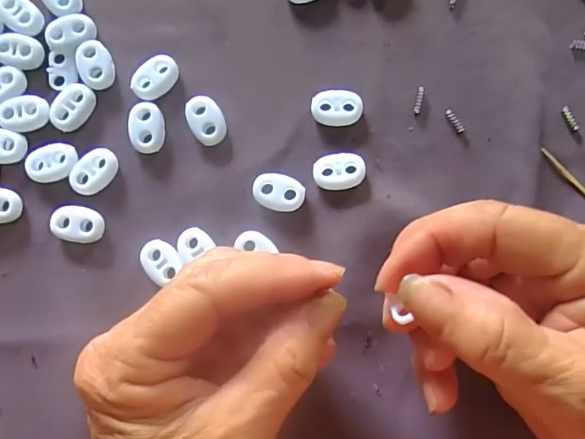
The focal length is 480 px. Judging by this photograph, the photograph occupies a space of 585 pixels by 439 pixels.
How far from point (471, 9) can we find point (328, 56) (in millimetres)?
69

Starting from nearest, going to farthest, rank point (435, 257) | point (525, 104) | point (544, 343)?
point (544, 343), point (435, 257), point (525, 104)

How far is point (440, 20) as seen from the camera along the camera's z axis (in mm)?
218

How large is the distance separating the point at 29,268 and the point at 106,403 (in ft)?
0.331

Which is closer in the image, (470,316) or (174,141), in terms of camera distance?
(470,316)

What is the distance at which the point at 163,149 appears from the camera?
222 millimetres

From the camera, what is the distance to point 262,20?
0.737ft

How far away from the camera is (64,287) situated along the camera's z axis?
21.9 cm

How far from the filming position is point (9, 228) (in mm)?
223

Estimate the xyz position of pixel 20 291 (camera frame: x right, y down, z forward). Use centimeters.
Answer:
(-12.0, 3.2, 22.0)

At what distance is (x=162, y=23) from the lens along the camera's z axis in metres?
0.228

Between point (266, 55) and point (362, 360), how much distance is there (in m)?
0.144

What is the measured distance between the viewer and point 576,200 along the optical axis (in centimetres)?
20.2

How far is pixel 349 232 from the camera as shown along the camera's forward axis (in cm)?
20.9

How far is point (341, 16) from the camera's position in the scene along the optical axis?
22.2 cm

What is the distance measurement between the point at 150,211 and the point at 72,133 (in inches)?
2.03

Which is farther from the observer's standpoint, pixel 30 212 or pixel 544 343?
pixel 30 212

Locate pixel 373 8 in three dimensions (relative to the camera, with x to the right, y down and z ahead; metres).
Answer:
(0.037, -0.098, 0.221)

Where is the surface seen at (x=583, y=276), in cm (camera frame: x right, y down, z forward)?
(8.7, 1.7, 14.1)

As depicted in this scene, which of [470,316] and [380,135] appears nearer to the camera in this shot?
[470,316]

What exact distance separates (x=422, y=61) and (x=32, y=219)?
18.9 cm

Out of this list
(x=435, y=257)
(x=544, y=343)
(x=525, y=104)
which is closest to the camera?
(x=544, y=343)

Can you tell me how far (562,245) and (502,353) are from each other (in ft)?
0.129
